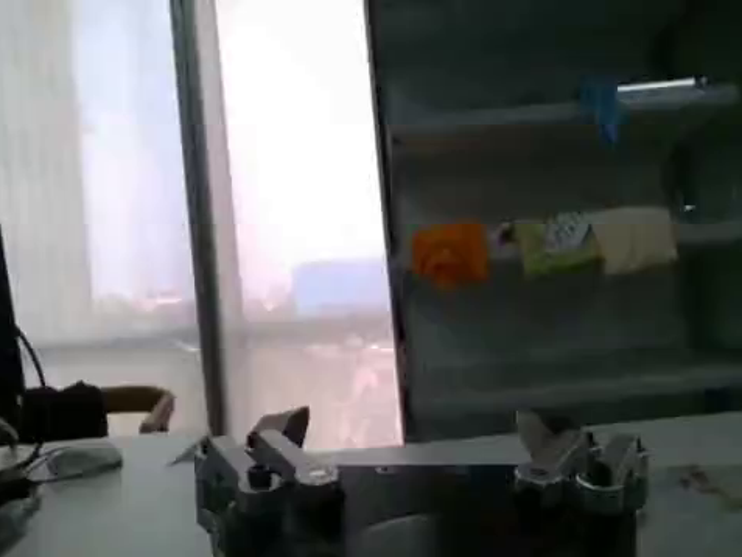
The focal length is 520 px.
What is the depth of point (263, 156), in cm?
186.4
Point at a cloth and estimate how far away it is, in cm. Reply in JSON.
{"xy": [632, 229], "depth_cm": 124.8}
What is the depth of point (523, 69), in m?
1.66
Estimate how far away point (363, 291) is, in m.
1.84
